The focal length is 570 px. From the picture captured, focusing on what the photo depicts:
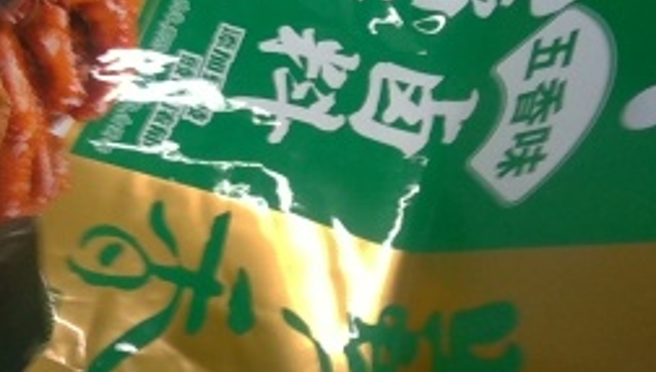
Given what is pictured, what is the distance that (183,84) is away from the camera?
0.130 meters

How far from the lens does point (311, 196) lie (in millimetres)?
117

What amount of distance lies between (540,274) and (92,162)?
95 millimetres

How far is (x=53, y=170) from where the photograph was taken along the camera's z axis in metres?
0.125

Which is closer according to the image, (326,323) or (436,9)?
(326,323)

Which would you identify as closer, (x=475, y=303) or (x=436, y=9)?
(x=475, y=303)

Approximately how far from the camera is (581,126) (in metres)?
0.117

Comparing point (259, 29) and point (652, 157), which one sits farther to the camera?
point (259, 29)

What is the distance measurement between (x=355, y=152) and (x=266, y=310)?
0.038 m

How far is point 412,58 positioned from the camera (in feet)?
0.422

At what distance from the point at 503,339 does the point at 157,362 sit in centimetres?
6.5

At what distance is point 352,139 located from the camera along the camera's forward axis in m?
0.121

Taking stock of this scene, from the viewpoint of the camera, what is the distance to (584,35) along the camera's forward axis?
12.5 centimetres

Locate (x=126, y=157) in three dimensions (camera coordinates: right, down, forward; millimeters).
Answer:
(-46, -7, 124)

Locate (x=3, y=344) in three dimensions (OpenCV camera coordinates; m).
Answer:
(-0.044, 0.022, 0.070)

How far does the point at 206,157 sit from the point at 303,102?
0.024m

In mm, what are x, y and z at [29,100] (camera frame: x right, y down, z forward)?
(-75, -22, 134)

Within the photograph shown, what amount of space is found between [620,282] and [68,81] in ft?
0.411

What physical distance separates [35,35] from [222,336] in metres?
0.097

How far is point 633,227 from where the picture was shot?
10.7cm

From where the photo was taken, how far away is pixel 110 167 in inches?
4.86
